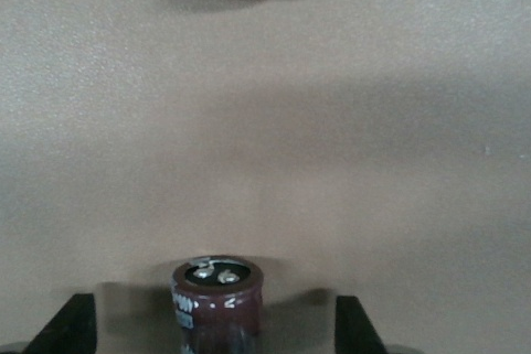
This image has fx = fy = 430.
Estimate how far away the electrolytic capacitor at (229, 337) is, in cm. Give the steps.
True size ≈ 2.2 cm
Edges: (183, 337), (257, 337)
Apparent size = 257 - 183 = 74 px
Depth = focal length · true size / apparent size = 430 · 2.2 / 74 = 12.8 cm
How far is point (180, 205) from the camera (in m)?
0.149
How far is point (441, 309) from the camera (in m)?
0.153
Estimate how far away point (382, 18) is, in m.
0.138
